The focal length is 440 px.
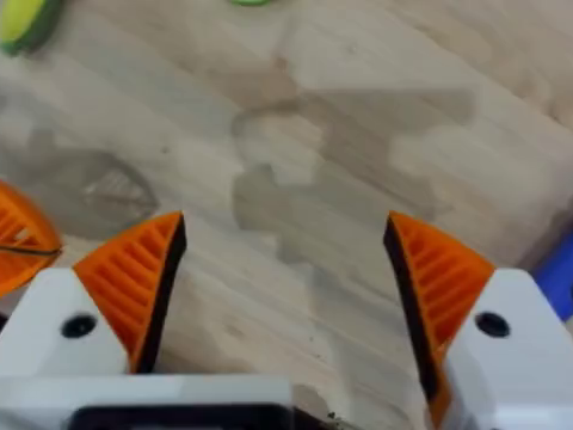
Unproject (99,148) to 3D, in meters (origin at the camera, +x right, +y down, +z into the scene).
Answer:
(-0.180, -0.064, 0.414)

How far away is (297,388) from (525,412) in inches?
16.04

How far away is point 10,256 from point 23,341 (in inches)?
5.97

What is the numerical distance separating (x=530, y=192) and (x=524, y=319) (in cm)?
35.8

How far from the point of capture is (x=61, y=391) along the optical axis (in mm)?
113

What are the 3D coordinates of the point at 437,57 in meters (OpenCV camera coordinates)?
(0.135, -0.141, 0.392)

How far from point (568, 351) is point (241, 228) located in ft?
1.141

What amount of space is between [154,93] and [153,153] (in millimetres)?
56

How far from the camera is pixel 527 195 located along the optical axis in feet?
1.381

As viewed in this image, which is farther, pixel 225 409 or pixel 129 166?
pixel 129 166

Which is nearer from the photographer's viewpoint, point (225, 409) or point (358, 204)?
point (225, 409)

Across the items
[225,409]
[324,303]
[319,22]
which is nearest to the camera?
[225,409]

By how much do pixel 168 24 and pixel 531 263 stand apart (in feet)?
1.356

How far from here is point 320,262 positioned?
1.438 feet

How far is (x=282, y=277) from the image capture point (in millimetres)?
442

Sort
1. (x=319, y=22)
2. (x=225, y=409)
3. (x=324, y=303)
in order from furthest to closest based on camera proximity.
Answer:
(x=324, y=303), (x=319, y=22), (x=225, y=409)

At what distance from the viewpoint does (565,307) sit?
1.316 feet

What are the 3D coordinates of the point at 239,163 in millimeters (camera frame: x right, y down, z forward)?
(-45, -50, 416)

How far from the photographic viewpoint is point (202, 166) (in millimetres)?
417

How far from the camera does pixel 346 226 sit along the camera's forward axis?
0.429 metres

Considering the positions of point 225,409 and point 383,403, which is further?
point 383,403

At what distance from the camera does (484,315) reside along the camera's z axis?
113 millimetres

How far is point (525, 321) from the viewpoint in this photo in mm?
109
